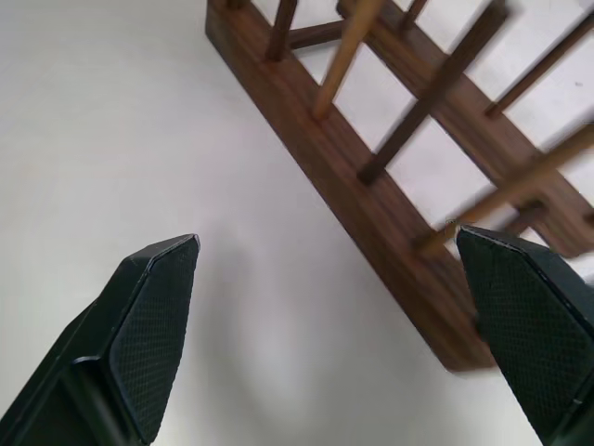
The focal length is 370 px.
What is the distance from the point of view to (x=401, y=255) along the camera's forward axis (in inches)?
5.57

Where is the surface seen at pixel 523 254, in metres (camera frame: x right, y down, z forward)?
(0.047, 0.006, 0.074)

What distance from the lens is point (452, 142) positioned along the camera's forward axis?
20.2 centimetres

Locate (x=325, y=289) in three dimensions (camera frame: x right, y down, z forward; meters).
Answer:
(0.013, 0.026, 0.142)

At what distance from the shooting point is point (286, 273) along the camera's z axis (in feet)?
0.462

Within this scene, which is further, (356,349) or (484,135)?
(484,135)

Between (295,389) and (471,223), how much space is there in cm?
8.6

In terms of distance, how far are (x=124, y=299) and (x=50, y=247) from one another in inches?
3.05

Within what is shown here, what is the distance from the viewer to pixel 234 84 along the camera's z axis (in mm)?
181

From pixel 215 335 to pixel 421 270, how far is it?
0.260ft

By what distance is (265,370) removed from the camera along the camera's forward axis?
0.399ft

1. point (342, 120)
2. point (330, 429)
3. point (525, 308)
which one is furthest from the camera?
point (342, 120)

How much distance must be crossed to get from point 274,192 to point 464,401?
0.109 metres

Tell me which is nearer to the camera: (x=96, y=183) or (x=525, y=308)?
(x=525, y=308)

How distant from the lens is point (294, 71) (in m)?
0.172

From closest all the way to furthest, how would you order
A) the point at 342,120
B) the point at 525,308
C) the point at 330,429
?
the point at 525,308 → the point at 330,429 → the point at 342,120

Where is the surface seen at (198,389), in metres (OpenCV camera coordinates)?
(-0.029, 0.051, 0.112)

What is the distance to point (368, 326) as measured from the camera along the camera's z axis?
14.0 cm

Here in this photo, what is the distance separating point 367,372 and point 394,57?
0.554 ft

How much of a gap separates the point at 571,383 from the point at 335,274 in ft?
0.299

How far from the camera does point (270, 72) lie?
0.167 metres

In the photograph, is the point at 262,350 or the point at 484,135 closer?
the point at 262,350

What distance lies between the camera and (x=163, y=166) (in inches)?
5.83
